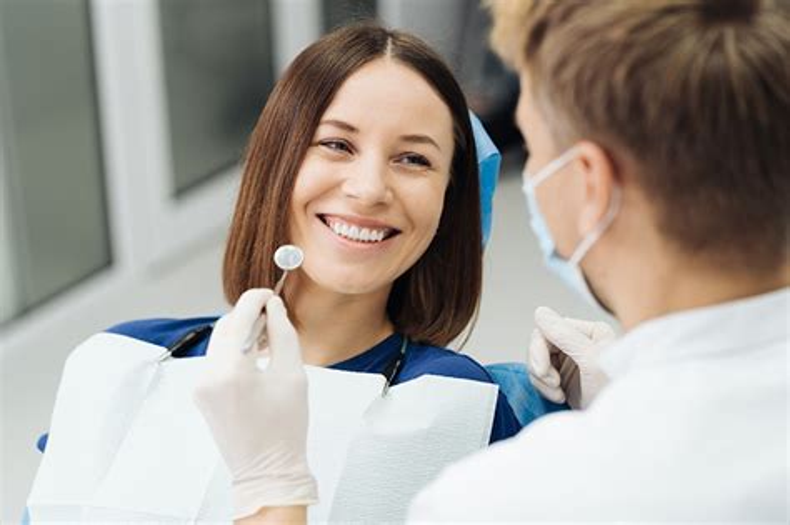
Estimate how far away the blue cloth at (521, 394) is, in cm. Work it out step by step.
Edge pixels: (490, 363), (528, 424)
Real size ~ 5.7 cm
Size in the image = sqrt((528 - 490)**2 + (424 - 363)**2) = 72 px
Focal length ~ 1530 px
Depth = focal length * real size / size in the image = 1530 * 5.7 / 72 = 121.1 cm
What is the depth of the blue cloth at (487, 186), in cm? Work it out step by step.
Edge pixels: (473, 112), (486, 245)
Real size ~ 10.8 cm
Size in the image = sqrt((486 - 473)**2 + (245 - 112)**2) = 134 px
Depth = focal length * real size / size in the image = 1530 * 10.8 / 134 = 123.3 cm
